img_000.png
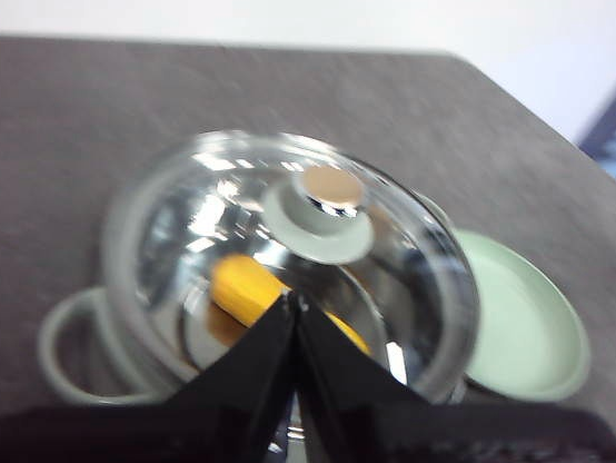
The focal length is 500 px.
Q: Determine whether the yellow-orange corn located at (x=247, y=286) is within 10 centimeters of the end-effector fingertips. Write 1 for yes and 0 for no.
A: 0
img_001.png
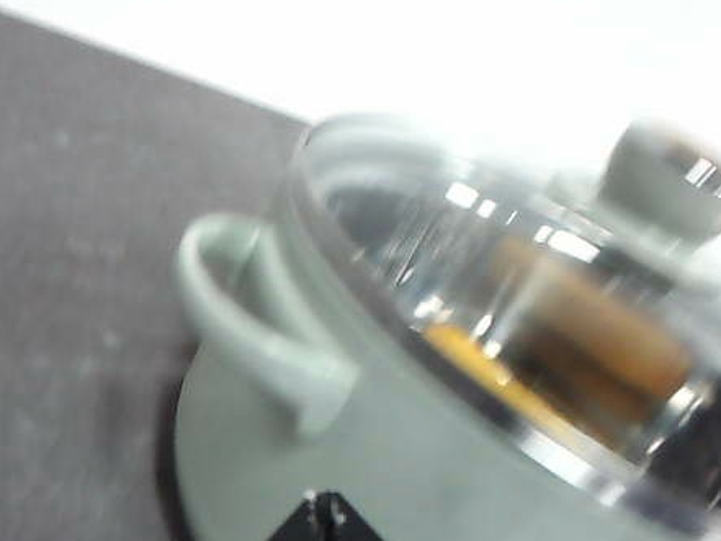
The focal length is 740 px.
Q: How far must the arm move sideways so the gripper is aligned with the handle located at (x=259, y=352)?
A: 1.7 centimeters left.
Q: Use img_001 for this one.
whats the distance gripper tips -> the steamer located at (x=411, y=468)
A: 6.5 centimeters.
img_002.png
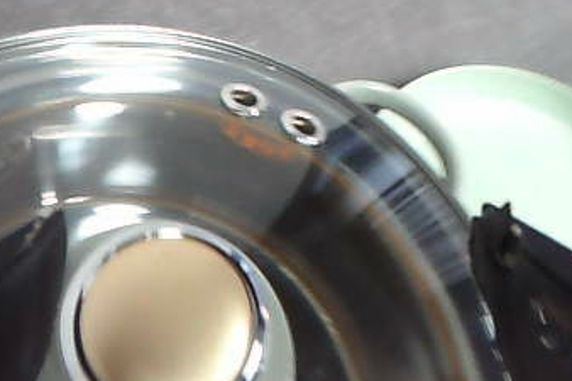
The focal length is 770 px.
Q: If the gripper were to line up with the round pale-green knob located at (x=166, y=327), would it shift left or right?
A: Left.
